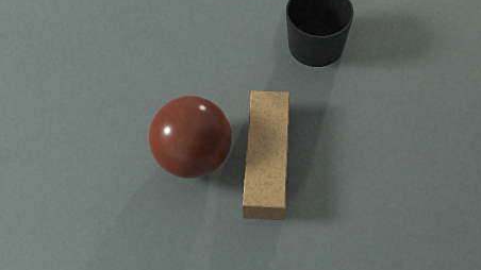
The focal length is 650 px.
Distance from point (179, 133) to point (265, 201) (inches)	3
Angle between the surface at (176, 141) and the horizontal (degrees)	37
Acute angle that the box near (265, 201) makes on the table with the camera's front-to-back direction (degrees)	8
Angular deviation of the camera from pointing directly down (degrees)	29
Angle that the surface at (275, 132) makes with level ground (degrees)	0
